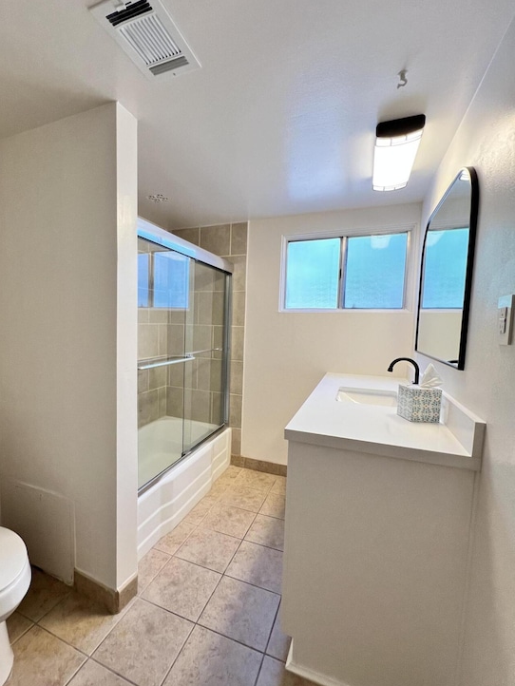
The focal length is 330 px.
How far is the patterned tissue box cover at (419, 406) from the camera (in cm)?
143.3
